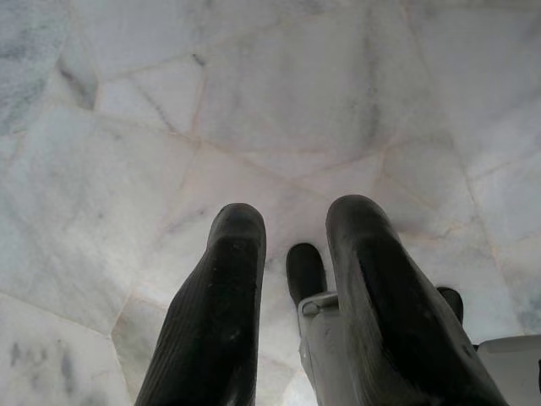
I need the actual distance from the spot at pixel (252,97) to the spot at pixel (57,128), not the on-screen one.
38.5 centimetres
So is the spot at pixel (134,177) further from the camera than 100 centimetres, would you say?
no
The spot at pixel (509,254) is less than 200 centimetres from camera, true?
yes
Is it more than 40 centimetres from the camera to the spot at pixel (252,97)?
yes
Based on this photo, what's the distance between the spot at pixel (509,254) and the spot at pixel (224,199)?
56.4 centimetres
What depth does the camera see the spot at pixel (57,128) at?
66.1 centimetres
Looking at this photo, what's the depth of the spot at pixel (224,199)?
65.7 centimetres
Estimate the camera's range to the spot at pixel (56,108).
66.3 centimetres
